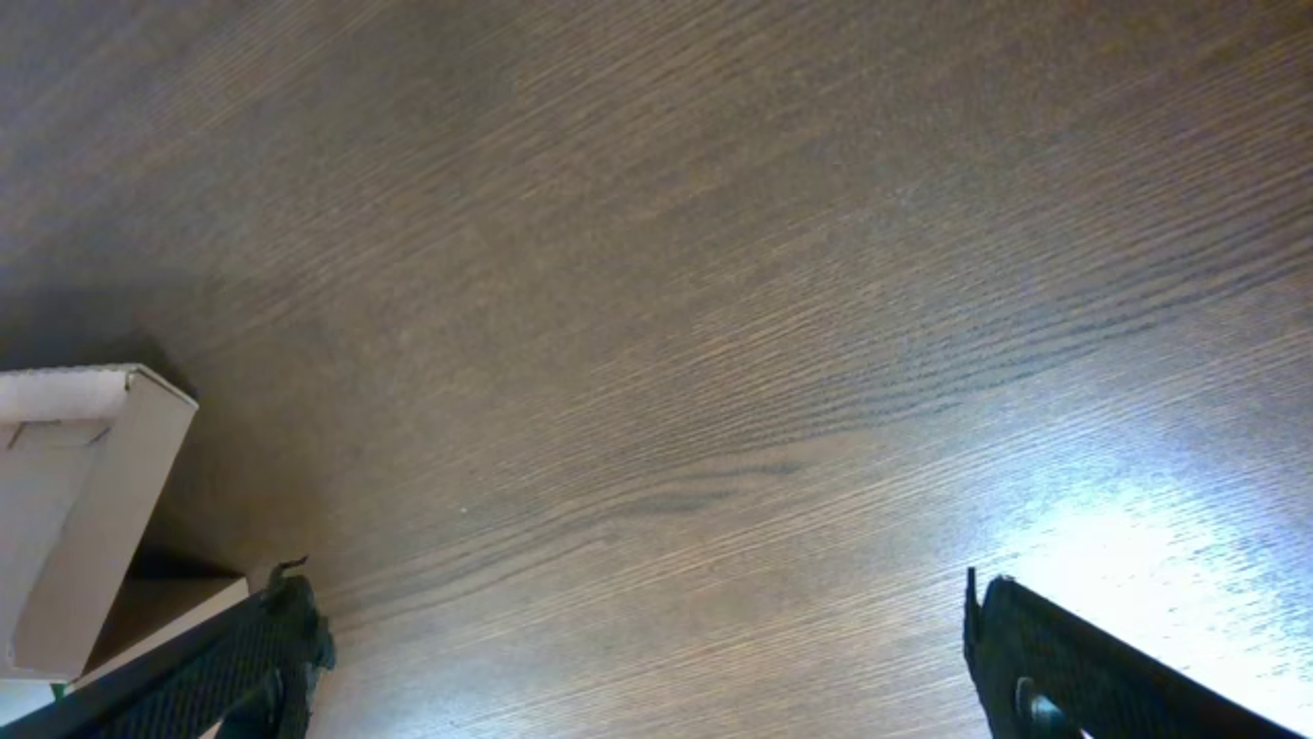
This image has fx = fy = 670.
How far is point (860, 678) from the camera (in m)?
0.327
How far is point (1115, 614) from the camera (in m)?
0.300
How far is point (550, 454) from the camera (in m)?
0.335
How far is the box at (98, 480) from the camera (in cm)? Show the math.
Actual span ≈ 12.9 cm
Edge pixels: (98, 368), (98, 631)
Span in pixels = 631 - 368 = 263 px
Depth = focal length * actual span / span in pixels = 670 * 12.9 / 263 = 32.9 cm
